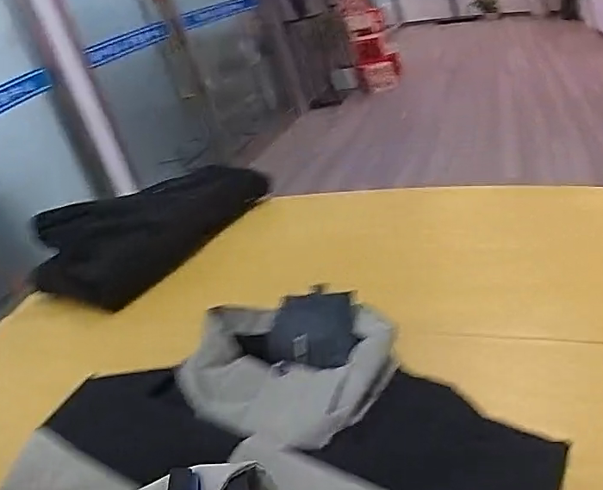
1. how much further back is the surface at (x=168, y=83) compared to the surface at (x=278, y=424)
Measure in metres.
2.559 m.
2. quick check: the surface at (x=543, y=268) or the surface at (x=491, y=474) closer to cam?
The surface at (x=491, y=474).
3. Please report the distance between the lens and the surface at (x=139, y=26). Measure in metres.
2.841 m.
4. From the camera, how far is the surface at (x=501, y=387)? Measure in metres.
0.479 m.
